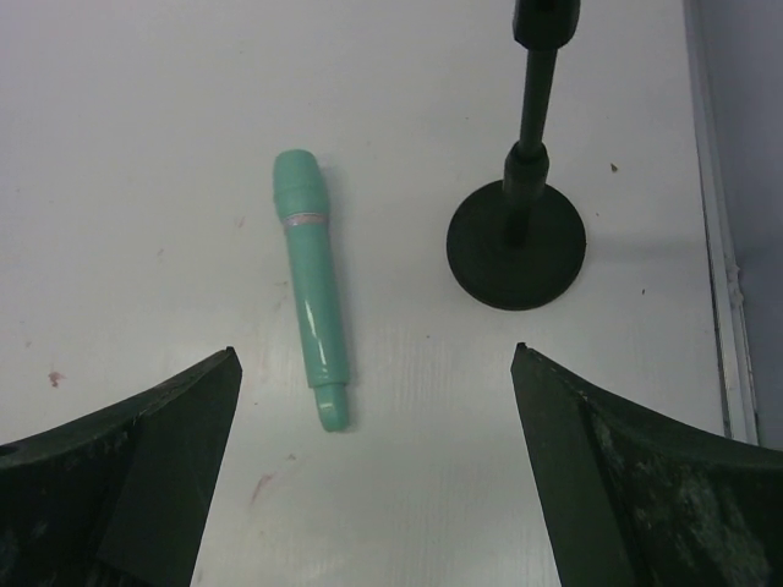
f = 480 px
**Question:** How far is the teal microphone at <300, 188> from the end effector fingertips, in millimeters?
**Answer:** 280 millimetres.

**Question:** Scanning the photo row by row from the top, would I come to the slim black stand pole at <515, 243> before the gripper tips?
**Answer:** Yes.

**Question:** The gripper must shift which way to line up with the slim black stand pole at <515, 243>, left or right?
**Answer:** Right.

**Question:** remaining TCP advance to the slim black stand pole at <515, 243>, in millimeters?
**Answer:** 192 millimetres.

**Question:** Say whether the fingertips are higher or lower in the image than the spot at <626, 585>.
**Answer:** Higher.

